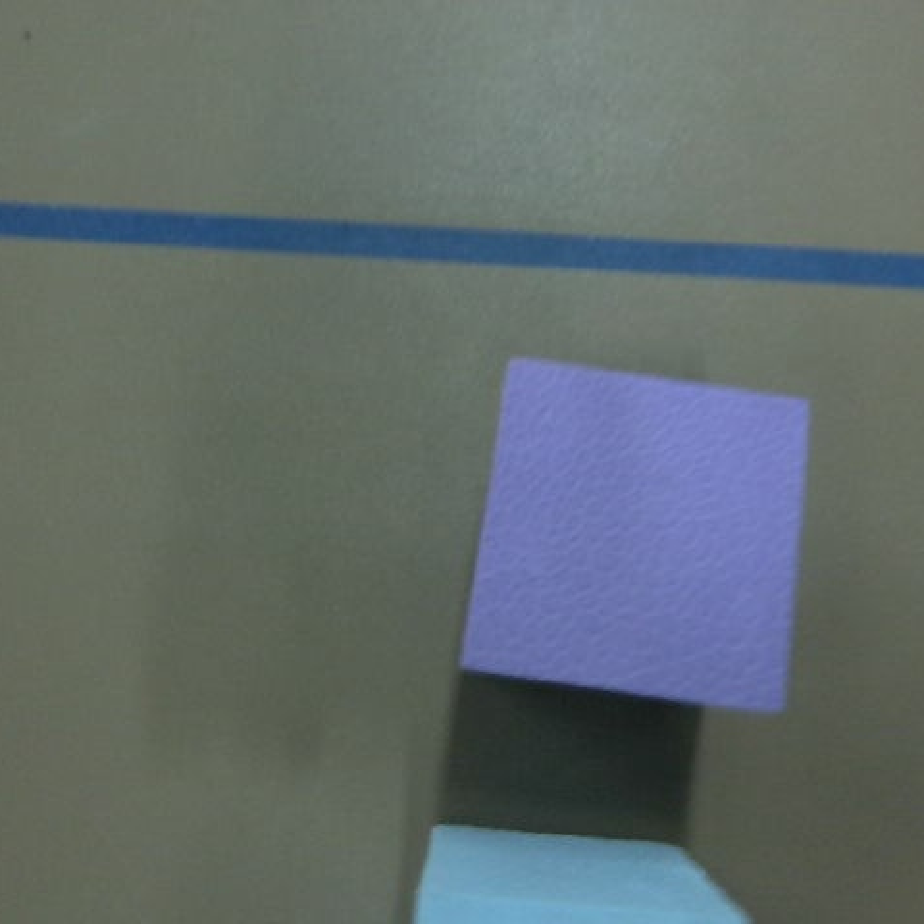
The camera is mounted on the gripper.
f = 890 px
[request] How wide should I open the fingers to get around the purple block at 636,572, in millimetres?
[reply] 60 millimetres
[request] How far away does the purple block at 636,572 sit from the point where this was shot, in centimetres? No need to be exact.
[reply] 17 centimetres
